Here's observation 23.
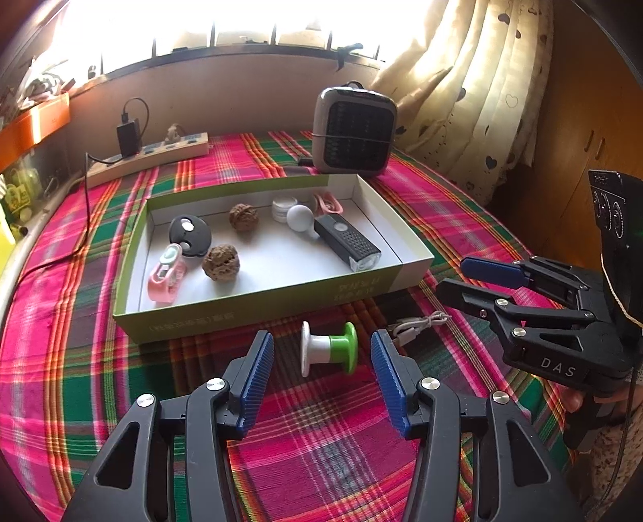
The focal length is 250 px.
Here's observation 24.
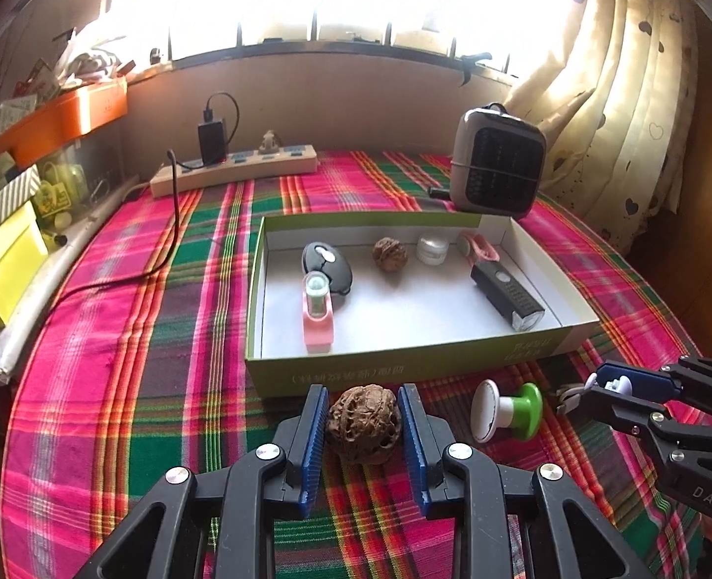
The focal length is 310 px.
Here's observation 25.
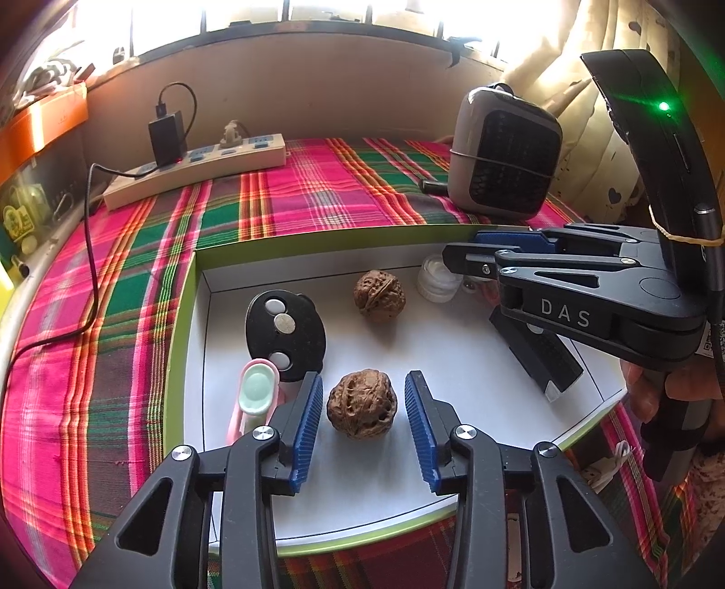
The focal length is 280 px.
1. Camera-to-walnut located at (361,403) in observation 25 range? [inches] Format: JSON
{"value_in": 3.9}
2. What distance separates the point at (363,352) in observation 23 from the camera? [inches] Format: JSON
{"value_in": 6.5}
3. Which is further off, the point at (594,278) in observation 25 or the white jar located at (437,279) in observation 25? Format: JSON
{"value": "white jar located at (437,279) in observation 25"}
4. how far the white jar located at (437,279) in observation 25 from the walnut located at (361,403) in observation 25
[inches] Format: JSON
{"value_in": 3.6}
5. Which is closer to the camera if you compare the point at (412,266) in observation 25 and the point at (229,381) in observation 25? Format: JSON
{"value": "point at (229,381) in observation 25"}
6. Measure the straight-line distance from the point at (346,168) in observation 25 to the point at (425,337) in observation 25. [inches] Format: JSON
{"value_in": 9.6}
